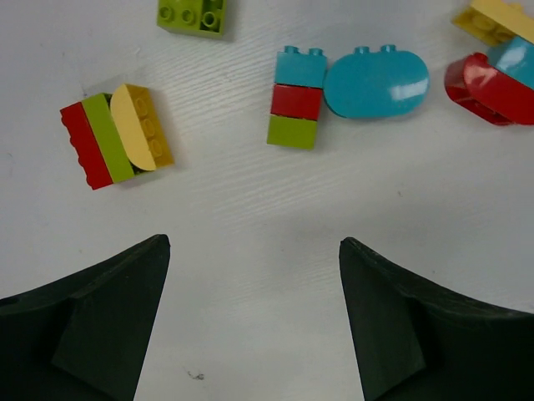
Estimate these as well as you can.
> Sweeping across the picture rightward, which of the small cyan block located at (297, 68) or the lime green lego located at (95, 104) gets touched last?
the small cyan block
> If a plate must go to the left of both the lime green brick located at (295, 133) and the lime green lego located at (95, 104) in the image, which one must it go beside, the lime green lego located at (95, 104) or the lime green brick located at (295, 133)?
the lime green lego
